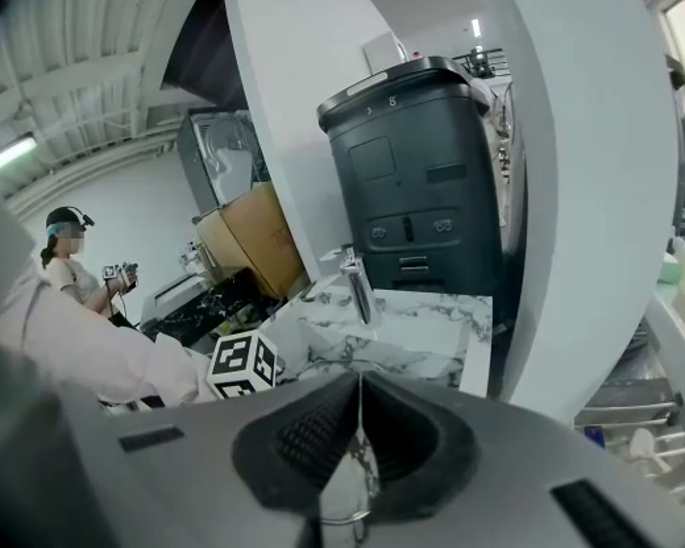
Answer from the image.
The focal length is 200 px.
Q1. Compared with point (340, 268), is point (468, 142) closer to the camera? True or false?
A1. false

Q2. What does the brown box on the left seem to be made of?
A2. Cardboard

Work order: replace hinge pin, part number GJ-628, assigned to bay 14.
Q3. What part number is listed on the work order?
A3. The part number listed is GJ-628.

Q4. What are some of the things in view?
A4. A person in a cap, a cardboard box, a faucet, a large dark bin, a marker cube and gripper jaws.

Q5. How far back from the lens is point (311, 373)? A rough figure will do. Tell me briefly.
A5. Along the camera's viewing axis, point (311, 373) is 49 cm out.

Q6. Guess how far point (186, 320) is from the lens. A rough figure will do. Tell me briefly.
A6. The range from the camera to point (186, 320) is 63 cm.

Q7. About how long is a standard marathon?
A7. A standard marathon is about 42.2 kilometres, or 26.2 miles, long.

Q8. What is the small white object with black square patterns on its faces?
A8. It is a cube covered in printed black-and-white markers.

Q9. The spot at (427, 170): less than 80 cm from camera? True or false?
A9. true

